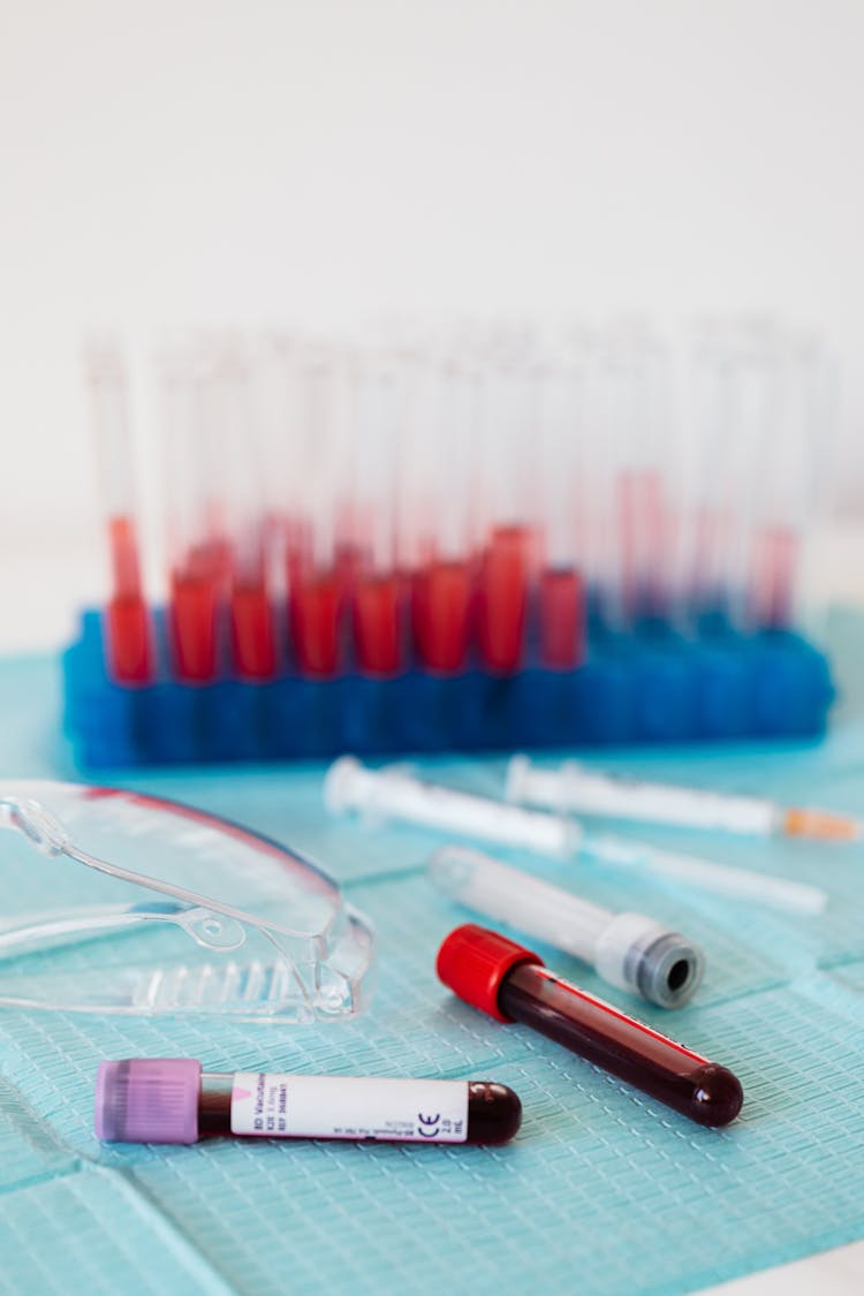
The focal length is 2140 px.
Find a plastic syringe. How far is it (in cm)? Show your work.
Position in the image: (545, 833)
Opposite edges: (324, 779), (825, 903)
Span in pixels = √((825 - 324)² + (903 - 779)²) = 516 px
Physical span ≈ 11.7 cm
Depth = focal length × physical span / span in pixels = 2140 × 11.7 / 516 = 48.5 cm
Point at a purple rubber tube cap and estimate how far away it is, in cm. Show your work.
Position in the image: (148, 1100)
Opposite edges: (96, 1106), (198, 1094)
Span in pixels = √((198 - 96)² + (1106 - 1094)²) = 103 px
Physical span ≈ 1.8 cm
Depth = focal length × physical span / span in pixels = 2140 × 1.8 / 103 = 37.4 cm
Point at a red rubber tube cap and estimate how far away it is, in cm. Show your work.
Position in the image: (479, 965)
Opposite edges: (440, 947), (542, 964)
Span in pixels = √((542 - 440)² + (964 - 947)²) = 103 px
Physical span ≈ 2.0 cm
Depth = focal length × physical span / span in pixels = 2140 × 2.0 / 103 = 41.6 cm
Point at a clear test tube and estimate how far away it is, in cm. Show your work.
Position in the image: (118, 518)
Opposite edges: (105, 340), (134, 682)
Span in pixels = √((134 - 105)² + (682 - 340)²) = 343 px
Physical span ≈ 8.4 cm
Depth = focal length × physical span / span in pixels = 2140 × 8.4 / 343 = 52.4 cm
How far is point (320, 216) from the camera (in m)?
0.692
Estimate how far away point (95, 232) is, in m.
0.688
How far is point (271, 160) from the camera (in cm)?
68.1
